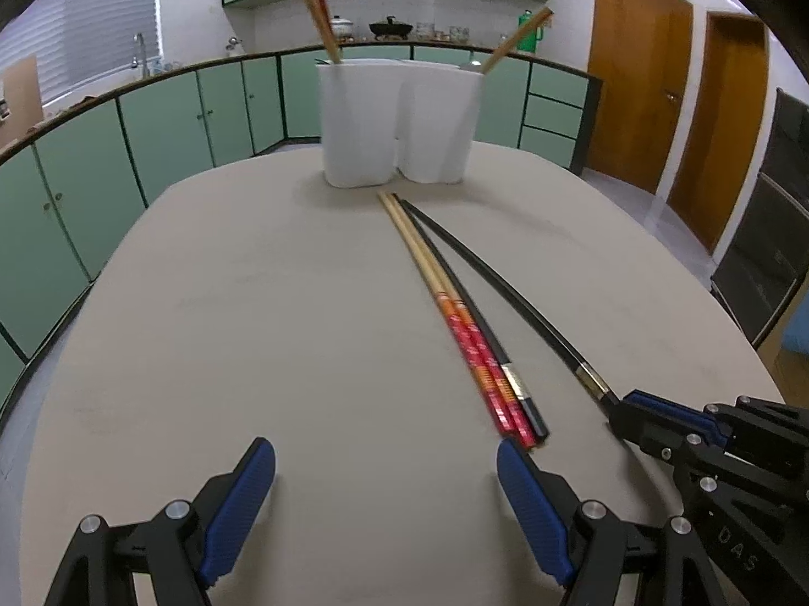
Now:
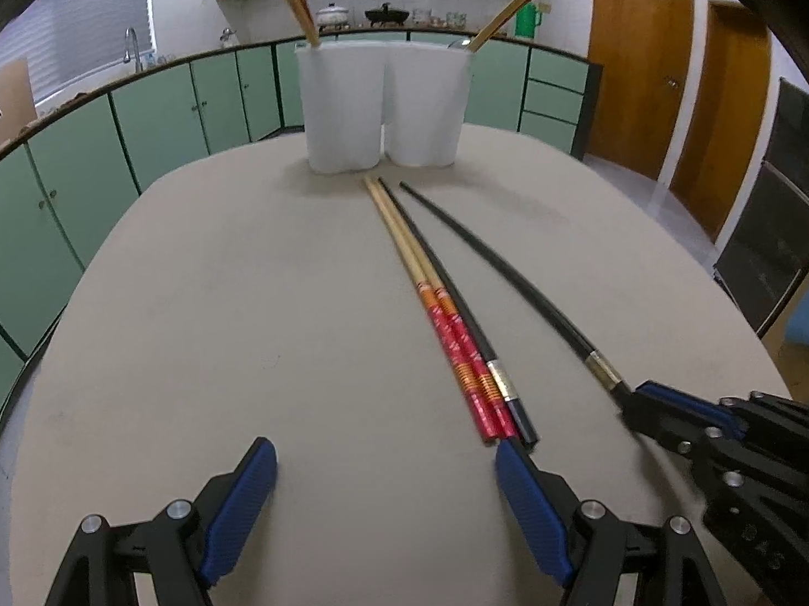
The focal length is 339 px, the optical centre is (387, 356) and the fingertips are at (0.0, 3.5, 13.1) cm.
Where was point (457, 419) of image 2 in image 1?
[467, 420]
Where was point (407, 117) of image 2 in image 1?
[420, 135]
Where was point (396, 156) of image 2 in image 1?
[409, 172]
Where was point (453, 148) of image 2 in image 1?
[462, 165]
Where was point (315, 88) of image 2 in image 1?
[335, 104]
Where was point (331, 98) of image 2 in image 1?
[351, 114]
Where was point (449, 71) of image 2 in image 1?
[462, 91]
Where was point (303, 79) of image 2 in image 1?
[323, 95]
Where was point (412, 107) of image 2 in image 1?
[426, 125]
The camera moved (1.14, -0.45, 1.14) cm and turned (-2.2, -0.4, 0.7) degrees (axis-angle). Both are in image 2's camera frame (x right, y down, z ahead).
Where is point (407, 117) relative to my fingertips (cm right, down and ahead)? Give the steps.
In image 1: (420, 135)
Lens distortion: too large to triangulate
Depth ≈ 22.6 cm
Right of the camera ≈ 1.6 cm
Down from the camera ≈ -19.4 cm
From the fingertips = (right, down, depth) - fingertips = (1.6, -19.4, 22.6) - (0.0, 3.5, 13.1) = (1.6, -22.9, 9.5) cm
Is that point where the fingertips would close? no
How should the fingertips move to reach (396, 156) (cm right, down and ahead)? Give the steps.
In image 1: (409, 172)
Lens distortion: too large to triangulate
Depth ≈ 26.0 cm
Right of the camera ≈ 0.8 cm
Down from the camera ≈ -17.5 cm
From the fingertips = (right, down, depth) - fingertips = (0.8, -17.5, 26.0) - (0.0, 3.5, 13.1) = (0.8, -21.0, 12.9) cm
Is that point where the fingertips would close? no
